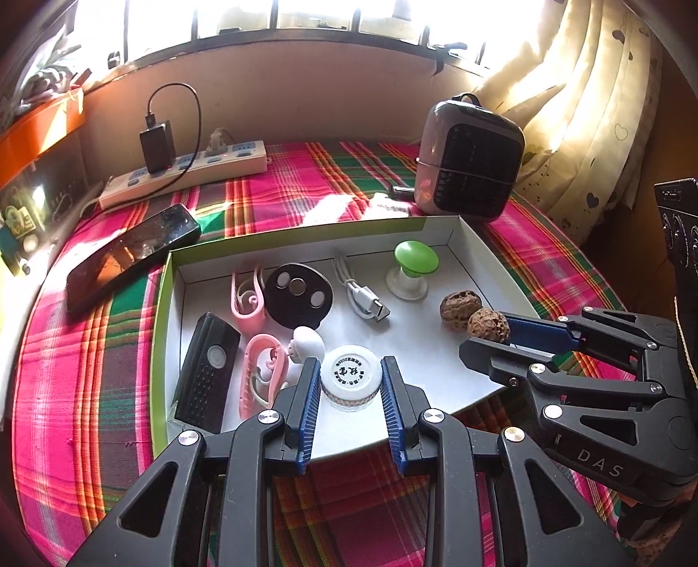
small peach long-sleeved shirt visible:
No.
